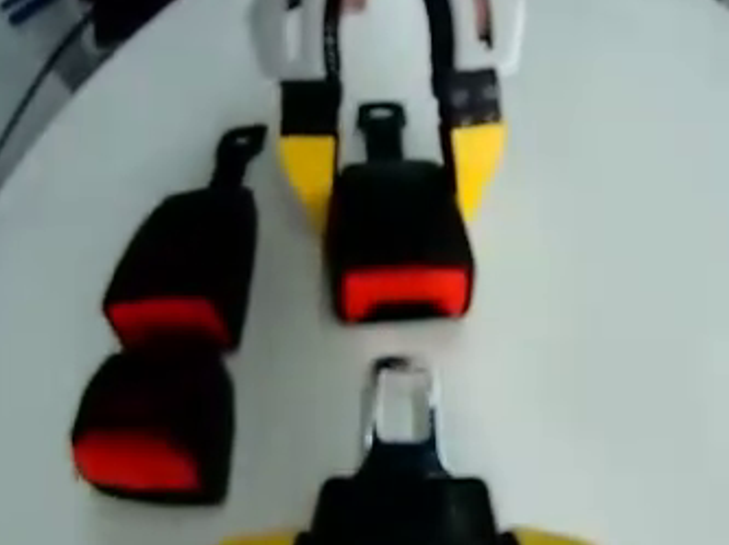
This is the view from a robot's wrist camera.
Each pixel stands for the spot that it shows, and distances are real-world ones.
Question: Judging from the image, how far is the point at (344, 309) from the point at (355, 62)? Reply in plain English.
Answer: About 9.7 in apart.

Question: Camera-to-point at (344, 309) range? Reply in plain English.
Answer: Around 6.3 in.

Question: Between the point at (187, 491) and the point at (357, 360), what's closest to the camera? Reply in plain English.
Answer: The point at (187, 491) is in front.

